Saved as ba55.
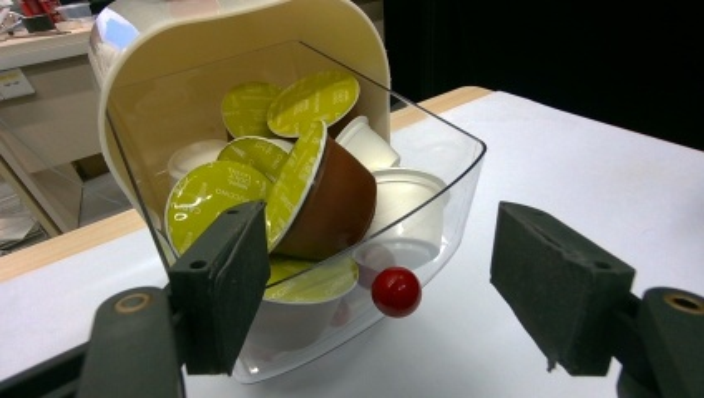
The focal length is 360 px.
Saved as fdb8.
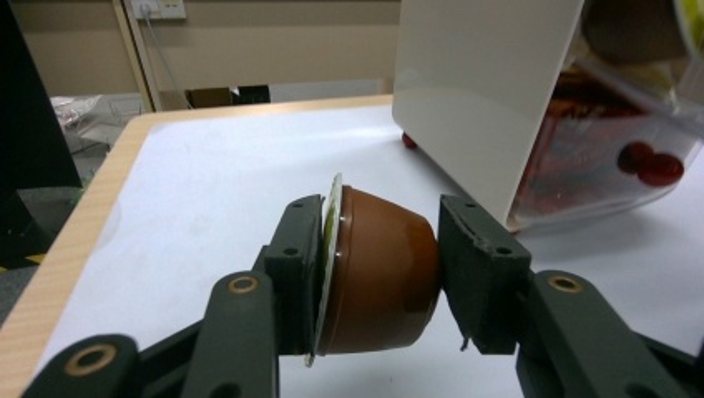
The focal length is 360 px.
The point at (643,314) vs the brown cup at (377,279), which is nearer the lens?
brown cup at (377,279)
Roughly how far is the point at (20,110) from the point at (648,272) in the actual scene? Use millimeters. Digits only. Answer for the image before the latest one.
1668
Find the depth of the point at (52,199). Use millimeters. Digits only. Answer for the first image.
1409
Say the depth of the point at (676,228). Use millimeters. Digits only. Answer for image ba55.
303
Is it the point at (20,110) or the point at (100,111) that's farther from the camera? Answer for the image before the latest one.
point at (20,110)
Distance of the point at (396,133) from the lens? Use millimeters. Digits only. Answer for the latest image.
336
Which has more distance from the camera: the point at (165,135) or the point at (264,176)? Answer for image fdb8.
point at (165,135)
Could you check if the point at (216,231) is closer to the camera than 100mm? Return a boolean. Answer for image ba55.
True
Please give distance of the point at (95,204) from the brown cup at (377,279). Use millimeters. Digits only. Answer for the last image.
265
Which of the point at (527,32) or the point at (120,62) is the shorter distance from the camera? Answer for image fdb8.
point at (527,32)
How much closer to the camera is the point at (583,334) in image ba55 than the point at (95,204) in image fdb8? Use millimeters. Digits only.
196
